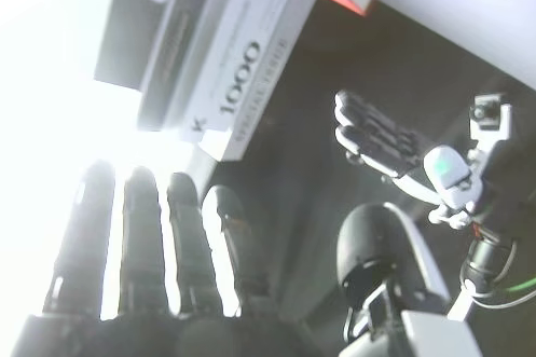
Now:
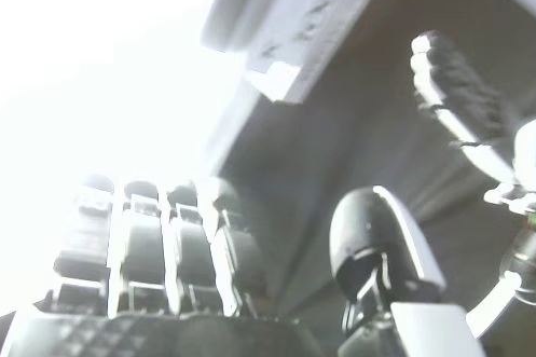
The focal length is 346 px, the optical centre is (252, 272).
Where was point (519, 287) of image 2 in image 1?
[474, 293]
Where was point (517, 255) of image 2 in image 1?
[470, 263]
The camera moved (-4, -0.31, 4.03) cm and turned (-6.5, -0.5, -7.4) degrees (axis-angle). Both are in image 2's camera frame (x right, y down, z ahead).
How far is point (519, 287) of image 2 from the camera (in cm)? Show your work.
Match in image 1: (474, 293)
Lens distortion: too large to triangulate
Depth by eye ≈ 48.1 cm
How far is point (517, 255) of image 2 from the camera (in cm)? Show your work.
Match in image 1: (470, 263)
Lens distortion: too large to triangulate
Depth by eye ≈ 48.7 cm
